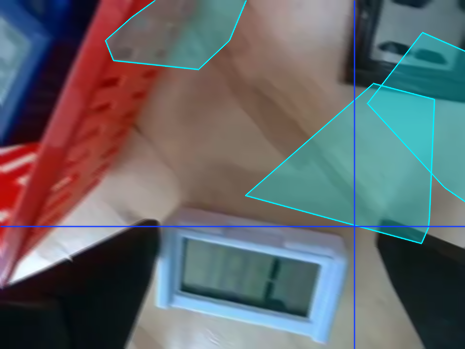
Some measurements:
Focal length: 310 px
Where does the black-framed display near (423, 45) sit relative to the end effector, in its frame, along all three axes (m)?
right: 0.036; up: 0.060; back: 0.010
